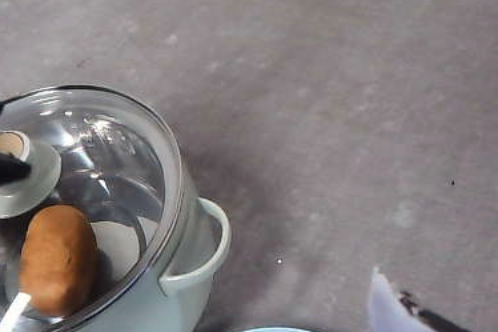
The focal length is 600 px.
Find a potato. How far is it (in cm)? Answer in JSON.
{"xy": [60, 256], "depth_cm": 46.4}
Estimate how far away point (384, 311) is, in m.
0.127
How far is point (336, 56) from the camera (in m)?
0.667
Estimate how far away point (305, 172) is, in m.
0.581
